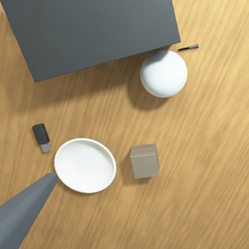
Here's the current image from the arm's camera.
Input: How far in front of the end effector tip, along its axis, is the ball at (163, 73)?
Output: Ignoring sideways offset, the ball at (163, 73) is ahead of the fingertips along the approach axis by 203 millimeters.
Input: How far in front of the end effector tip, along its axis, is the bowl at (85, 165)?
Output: Ignoring sideways offset, the bowl at (85, 165) is ahead of the fingertips along the approach axis by 265 millimeters.
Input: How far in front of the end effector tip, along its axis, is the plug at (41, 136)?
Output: Ignoring sideways offset, the plug at (41, 136) is ahead of the fingertips along the approach axis by 258 millimeters.
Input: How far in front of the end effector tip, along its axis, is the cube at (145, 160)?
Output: Ignoring sideways offset, the cube at (145, 160) is ahead of the fingertips along the approach axis by 226 millimeters.
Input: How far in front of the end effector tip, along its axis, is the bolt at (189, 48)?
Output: Ignoring sideways offset, the bolt at (189, 48) is ahead of the fingertips along the approach axis by 264 millimeters.
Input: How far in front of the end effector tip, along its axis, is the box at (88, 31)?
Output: Ignoring sideways offset, the box at (88, 31) is ahead of the fingertips along the approach axis by 173 millimeters.
